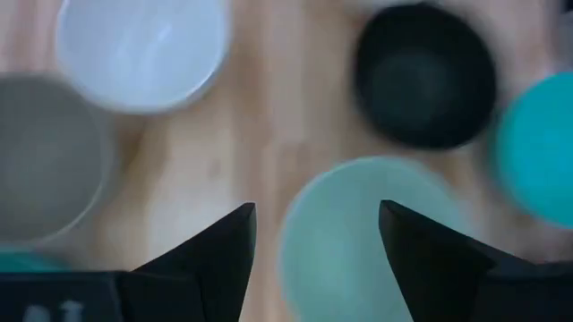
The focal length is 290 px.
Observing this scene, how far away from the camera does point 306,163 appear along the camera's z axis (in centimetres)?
32.3

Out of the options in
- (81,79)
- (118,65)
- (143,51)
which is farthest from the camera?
(143,51)

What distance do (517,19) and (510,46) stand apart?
0.038 metres

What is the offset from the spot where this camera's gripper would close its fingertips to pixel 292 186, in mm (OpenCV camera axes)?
(-7, 6, 210)

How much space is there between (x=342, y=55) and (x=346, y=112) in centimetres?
6.8

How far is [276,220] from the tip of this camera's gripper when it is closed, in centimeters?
21.1

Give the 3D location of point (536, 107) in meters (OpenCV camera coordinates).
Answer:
(0.251, -0.057, 0.290)

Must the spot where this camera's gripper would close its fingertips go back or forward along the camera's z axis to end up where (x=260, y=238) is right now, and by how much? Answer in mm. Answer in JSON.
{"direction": "forward", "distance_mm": 203}

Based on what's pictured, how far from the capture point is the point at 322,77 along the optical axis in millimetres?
334

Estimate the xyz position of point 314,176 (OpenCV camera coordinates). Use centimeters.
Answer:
(2.8, 1.4, 32.2)

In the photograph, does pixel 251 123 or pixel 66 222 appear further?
pixel 251 123

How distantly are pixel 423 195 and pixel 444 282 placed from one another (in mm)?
181

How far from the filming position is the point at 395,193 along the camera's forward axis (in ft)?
0.805

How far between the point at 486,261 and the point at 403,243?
2.7 cm

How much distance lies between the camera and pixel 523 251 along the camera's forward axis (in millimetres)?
320

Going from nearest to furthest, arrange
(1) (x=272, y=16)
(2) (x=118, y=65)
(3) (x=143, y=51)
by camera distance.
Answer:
(2) (x=118, y=65) → (3) (x=143, y=51) → (1) (x=272, y=16)

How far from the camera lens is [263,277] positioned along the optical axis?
0.308 metres

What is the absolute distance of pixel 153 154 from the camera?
31.8 centimetres

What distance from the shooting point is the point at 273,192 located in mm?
318

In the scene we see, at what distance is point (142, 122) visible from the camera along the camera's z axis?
322 millimetres

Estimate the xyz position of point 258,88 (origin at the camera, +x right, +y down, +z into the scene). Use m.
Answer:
(-0.035, -0.085, 0.330)

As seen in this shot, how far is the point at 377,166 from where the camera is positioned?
23.3 centimetres

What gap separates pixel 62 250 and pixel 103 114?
0.504 ft

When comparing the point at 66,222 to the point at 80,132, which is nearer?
the point at 66,222

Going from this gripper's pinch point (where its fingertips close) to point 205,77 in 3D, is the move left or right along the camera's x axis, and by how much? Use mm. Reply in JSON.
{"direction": "left", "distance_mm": 86}

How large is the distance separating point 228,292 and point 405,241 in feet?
0.171

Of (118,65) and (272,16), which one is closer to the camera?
(118,65)
